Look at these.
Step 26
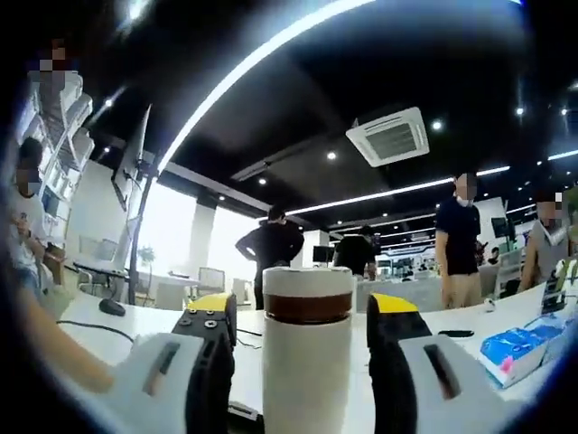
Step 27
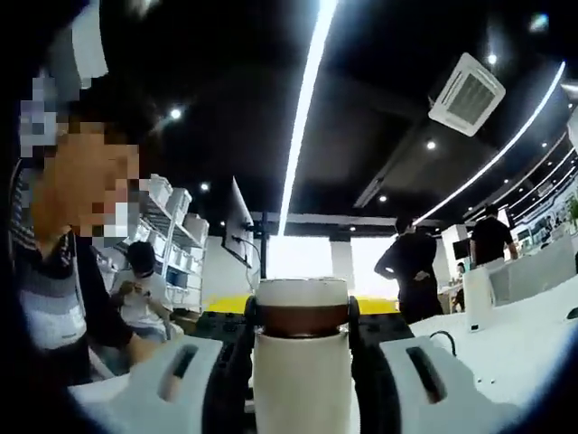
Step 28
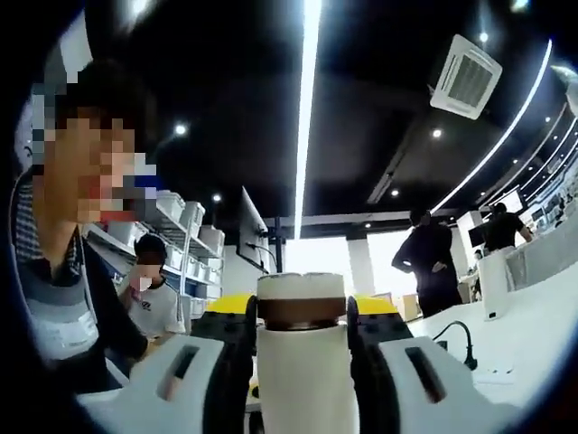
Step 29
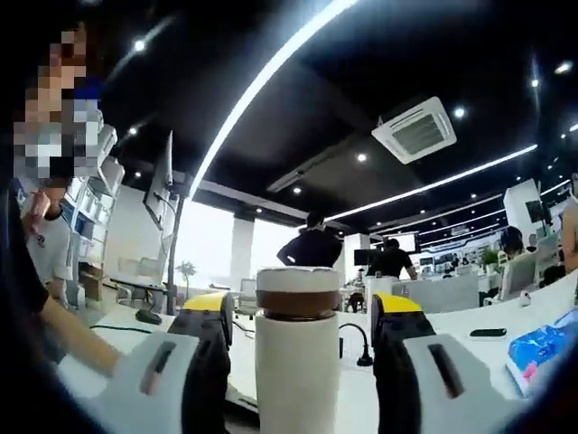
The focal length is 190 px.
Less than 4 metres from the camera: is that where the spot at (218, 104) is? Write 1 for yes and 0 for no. 1
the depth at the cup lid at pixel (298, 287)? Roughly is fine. 0.1 metres
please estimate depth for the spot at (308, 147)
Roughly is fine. 3.0 metres
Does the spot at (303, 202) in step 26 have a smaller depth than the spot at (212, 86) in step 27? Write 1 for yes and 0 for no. 0
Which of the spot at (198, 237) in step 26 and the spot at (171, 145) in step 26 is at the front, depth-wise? The spot at (171, 145) in step 26
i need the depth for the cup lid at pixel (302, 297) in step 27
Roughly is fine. 0.1 metres
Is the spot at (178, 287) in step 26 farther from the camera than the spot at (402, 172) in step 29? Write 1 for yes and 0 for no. 0
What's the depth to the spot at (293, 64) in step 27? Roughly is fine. 1.6 metres
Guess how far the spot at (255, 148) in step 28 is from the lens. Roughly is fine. 2.6 metres
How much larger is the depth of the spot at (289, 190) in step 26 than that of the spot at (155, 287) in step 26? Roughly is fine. 2.8 metres
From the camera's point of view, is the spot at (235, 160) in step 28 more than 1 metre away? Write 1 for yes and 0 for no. 1
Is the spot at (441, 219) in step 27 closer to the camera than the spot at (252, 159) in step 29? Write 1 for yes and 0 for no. 0
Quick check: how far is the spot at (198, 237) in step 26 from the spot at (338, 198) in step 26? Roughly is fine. 3.6 metres
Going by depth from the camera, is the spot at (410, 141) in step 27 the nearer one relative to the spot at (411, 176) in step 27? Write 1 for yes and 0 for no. 1
